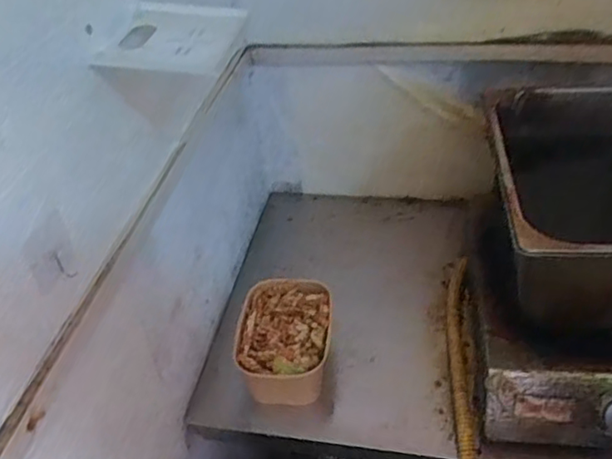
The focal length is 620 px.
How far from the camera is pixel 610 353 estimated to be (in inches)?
28.35

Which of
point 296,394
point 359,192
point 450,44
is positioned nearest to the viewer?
point 296,394

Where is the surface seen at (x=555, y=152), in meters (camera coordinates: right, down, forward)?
(0.341, -0.105, 0.850)

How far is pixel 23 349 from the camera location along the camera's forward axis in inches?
19.05

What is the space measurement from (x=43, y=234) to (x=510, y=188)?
0.445 m

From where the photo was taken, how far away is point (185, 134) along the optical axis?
0.746 metres

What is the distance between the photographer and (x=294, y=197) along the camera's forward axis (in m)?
1.080

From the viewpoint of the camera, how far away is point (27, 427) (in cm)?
47.5

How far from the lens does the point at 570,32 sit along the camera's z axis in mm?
860

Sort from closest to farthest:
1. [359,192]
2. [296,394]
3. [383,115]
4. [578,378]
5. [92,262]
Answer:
[92,262], [578,378], [296,394], [383,115], [359,192]

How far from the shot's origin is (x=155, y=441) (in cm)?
72.6

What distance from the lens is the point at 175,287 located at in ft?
2.489

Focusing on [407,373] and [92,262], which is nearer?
[92,262]

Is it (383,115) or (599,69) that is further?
(383,115)

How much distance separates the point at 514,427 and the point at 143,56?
0.562 metres

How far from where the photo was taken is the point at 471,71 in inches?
35.65

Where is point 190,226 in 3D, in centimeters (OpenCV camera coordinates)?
(-15.2, -0.4, 82.0)

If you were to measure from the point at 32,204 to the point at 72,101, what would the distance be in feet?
0.313

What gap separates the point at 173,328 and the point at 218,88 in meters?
0.326

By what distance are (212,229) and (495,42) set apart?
477mm

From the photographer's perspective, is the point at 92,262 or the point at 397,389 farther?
the point at 397,389

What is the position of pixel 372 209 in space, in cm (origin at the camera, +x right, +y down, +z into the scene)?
(11.3, -3.3, 105.9)

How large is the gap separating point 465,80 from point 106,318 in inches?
24.21
